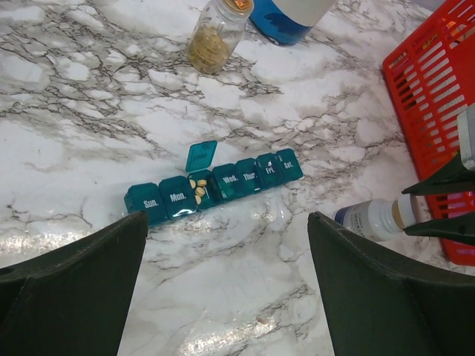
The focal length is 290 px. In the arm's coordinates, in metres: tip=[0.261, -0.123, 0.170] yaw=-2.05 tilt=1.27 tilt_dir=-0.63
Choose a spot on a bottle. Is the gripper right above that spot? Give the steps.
Bottle: at (220, 29)
Going straight down, the gripper lands at: (163, 251)
Gap right in the picture ≈ 0.023 m
Gap up in the picture ≈ 0.223 m
Picture right, in the arm's axes = (cos(yaw), sin(yaw)) = (cos(-2.05), sin(-2.05)) = (-0.461, -0.887)
Picture up, in the arm's axes = (-sin(yaw), cos(yaw)) = (0.887, -0.461)
Move = gap right × picture right + gap up × picture up = 0.023 × (-0.461, -0.887) + 0.223 × (0.887, -0.461) = (0.187, -0.123) m
Goal = tip + move = (0.261, -0.123) + (0.187, -0.123) = (0.448, -0.246) m
Length of the move = √(0.187² + (-0.123)²) = 0.224 m
Lined up (within 0.02 m)? 0.224 ≥ 0.02, so no
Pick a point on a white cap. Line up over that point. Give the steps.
White cap: at (408, 204)
Going straight down, the gripper lands at: (163, 251)
Gap right in the picture ≈ 0.225 m
Gap up in the picture ≈ 0.048 m
Picture right, in the arm's axes = (cos(yaw), sin(yaw)) = (cos(-2.05), sin(-2.05)) = (-0.461, -0.887)
Picture up, in the arm's axes = (-sin(yaw), cos(yaw)) = (0.887, -0.461)
Move = gap right × picture right + gap up × picture up = 0.225 × (-0.461, -0.887) + 0.048 × (0.887, -0.461) = (-0.061, -0.222) m
Goal = tip + move = (0.261, -0.123) + (-0.061, -0.222) = (0.200, -0.345) m
Length of the move = √((-0.061)² + (-0.222)²) = 0.230 m
Already lined up (within 0.02 m)? 0.230 ≥ 0.02, so no
